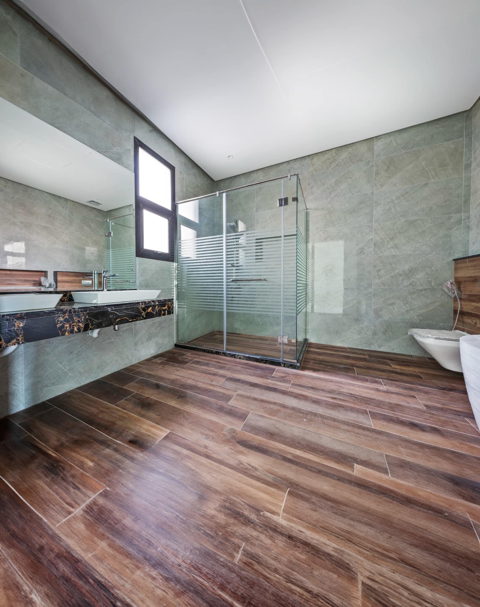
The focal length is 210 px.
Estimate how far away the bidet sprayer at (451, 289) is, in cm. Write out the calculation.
Edge pixels: (447, 281), (459, 298)
True size ≈ 21.5 cm
Apparent size = sqrt((459 - 447)^2 + (298 - 281)^2) = 21 px
Depth = focal length * true size / apparent size = 210 * 21.5 / 21 = 215.0 cm
